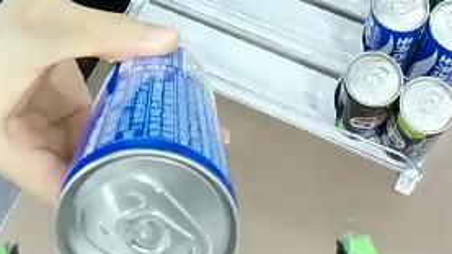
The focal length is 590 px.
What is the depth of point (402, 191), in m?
0.568
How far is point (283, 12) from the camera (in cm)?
66.0
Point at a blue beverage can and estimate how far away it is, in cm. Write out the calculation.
Pixel: (394, 28)
Endpoints: (371, 12), (422, 31)
Size in pixels = √((422 - 371)² + (31 - 12)²) = 54 px
Physical size ≈ 4.8 cm
Distance = focal length · physical size / size in pixels = 590 · 4.8 / 54 = 52.4 cm
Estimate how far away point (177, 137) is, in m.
0.171
